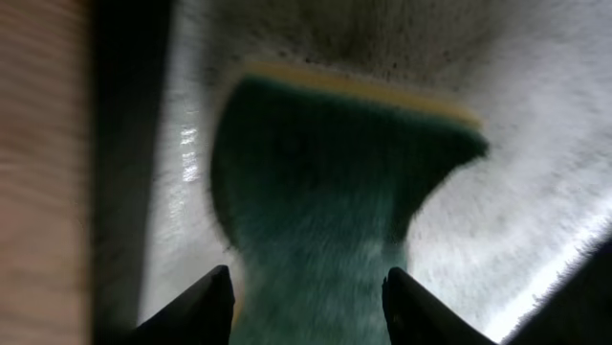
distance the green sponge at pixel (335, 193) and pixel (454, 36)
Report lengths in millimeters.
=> My estimate is 61 mm.
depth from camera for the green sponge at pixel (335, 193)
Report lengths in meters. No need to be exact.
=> It's 0.11 m away.
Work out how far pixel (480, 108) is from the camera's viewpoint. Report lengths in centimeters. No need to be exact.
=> Somewhere near 10 cm.
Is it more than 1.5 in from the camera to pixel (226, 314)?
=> Yes
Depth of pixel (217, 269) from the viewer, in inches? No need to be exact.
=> Estimated at 3 in.
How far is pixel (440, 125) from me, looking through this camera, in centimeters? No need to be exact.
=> The camera is 10 cm from pixel (440, 125).
